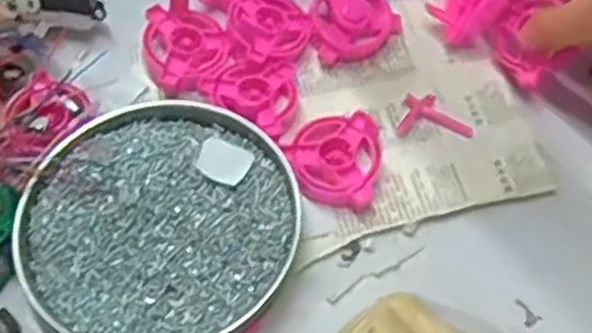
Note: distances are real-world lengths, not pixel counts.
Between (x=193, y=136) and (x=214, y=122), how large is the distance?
13 millimetres

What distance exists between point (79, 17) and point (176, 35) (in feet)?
0.191

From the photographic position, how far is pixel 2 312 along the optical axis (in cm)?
38.2

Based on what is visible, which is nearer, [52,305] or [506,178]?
[52,305]

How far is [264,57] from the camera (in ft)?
1.446

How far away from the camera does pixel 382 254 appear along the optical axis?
0.396 m

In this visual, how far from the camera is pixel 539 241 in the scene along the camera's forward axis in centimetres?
40.0

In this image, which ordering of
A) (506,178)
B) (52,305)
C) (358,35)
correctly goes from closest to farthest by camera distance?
1. (52,305)
2. (506,178)
3. (358,35)

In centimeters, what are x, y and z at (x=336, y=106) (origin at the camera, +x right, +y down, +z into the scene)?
(2.3, -3.4, 44.0)

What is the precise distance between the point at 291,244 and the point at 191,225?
0.170ft

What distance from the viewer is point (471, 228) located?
0.402 meters

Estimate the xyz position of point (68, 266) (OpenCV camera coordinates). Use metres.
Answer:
(-0.111, 0.049, 0.381)

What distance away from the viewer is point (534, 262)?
394 millimetres

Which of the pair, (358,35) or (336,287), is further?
(358,35)

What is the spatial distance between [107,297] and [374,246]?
0.134 meters

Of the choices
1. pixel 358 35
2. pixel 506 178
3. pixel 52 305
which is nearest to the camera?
pixel 52 305

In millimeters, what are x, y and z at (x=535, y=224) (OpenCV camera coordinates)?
(123, 30, 403)

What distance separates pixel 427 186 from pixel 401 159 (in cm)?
2.1

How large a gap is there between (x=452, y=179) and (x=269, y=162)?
0.097m

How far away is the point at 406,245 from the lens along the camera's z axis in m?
0.398

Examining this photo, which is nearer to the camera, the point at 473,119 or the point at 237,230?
the point at 237,230

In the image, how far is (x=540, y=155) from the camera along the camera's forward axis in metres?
0.417

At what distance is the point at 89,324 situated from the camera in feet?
1.208
